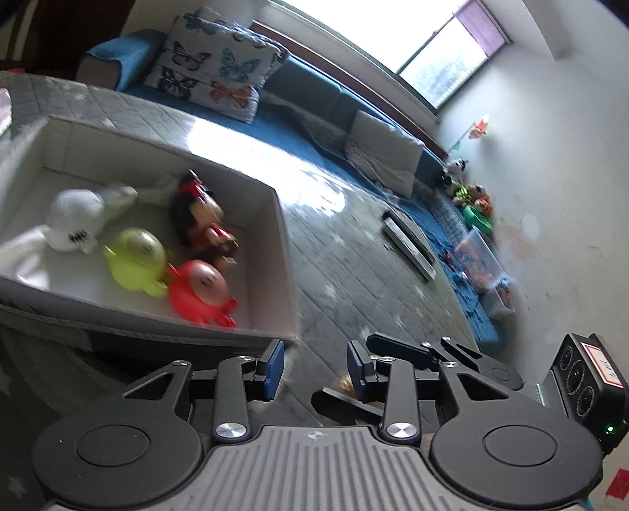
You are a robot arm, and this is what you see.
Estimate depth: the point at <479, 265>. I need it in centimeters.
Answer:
173.3
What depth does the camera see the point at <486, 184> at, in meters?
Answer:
2.062
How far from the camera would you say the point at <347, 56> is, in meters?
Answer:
1.942
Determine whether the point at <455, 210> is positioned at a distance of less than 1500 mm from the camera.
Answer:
No.
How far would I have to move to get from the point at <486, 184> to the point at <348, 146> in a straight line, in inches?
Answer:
48.4
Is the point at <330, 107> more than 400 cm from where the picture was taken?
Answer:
No.
